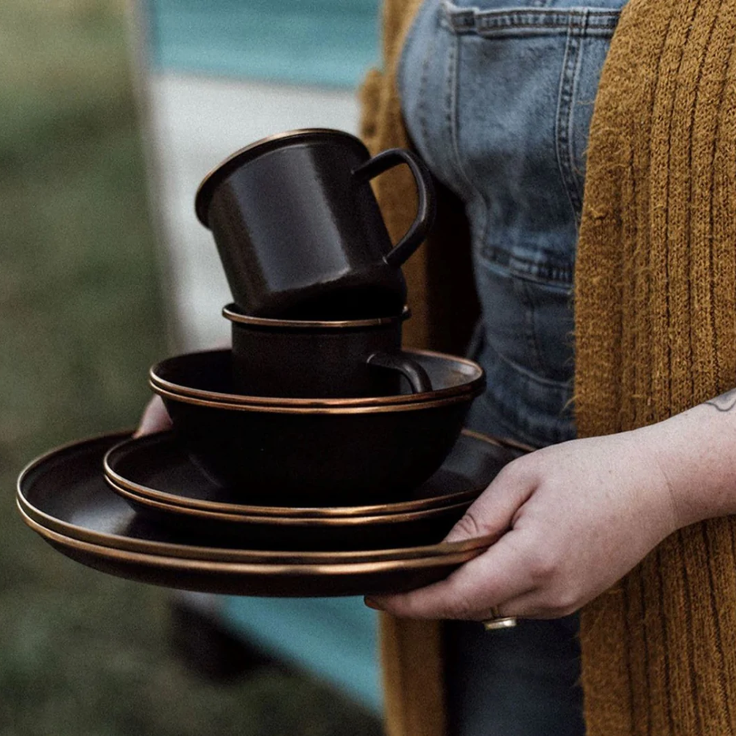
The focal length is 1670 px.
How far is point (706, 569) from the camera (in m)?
0.832
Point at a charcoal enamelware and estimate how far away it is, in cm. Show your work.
Location: (313, 436)
Edges: (174, 427), (451, 445)
Span in pixels = sqrt((451 - 174)^2 + (445 - 427)^2) = 278 px
True span: about 13.1 cm
Depth = focal length * true span / span in pixels = 1670 * 13.1 / 278 = 78.7 cm
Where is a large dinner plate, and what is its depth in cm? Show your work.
Location: (117, 526)
Edges: (18, 489), (481, 548)
Span in pixels = sqrt((481 - 18)^2 + (548 - 489)^2) = 467 px
True span: about 23.0 cm
Depth = focal length * true span / span in pixels = 1670 * 23.0 / 467 = 82.2 cm
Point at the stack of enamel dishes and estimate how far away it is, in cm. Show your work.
Location: (289, 406)
Edges: (204, 590), (403, 152)
Span in pixels = sqrt((403 - 204)^2 + (590 - 152)^2) = 481 px
True span: about 23.0 cm
Depth = focal length * true span / span in pixels = 1670 * 23.0 / 481 = 79.9 cm
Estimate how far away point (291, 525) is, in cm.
75.6
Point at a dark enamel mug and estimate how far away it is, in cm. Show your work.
Location: (310, 226)
Edges: (197, 197), (411, 252)
Span in pixels = sqrt((411 - 197)^2 + (252 - 197)^2) = 221 px
True span: about 10.7 cm
Depth = focal length * true span / span in pixels = 1670 * 10.7 / 221 = 80.9 cm
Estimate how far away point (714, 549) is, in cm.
82.7
